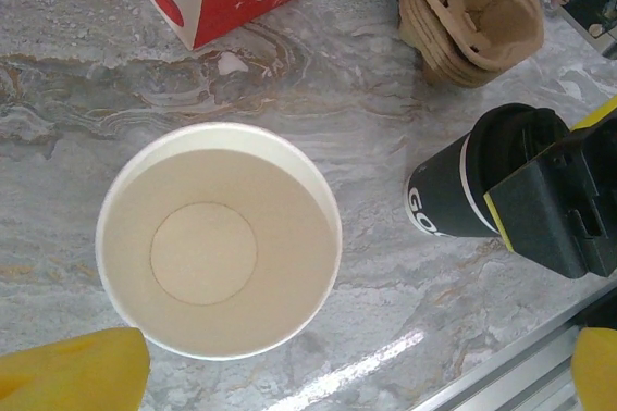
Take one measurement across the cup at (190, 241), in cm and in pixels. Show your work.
Real span ≈ 8.7 cm
Edges: (96, 241), (341, 241)
Apparent span = 341 - 96 = 245 px
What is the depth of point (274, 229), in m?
0.236
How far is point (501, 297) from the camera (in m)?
0.378
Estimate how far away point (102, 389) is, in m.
0.079
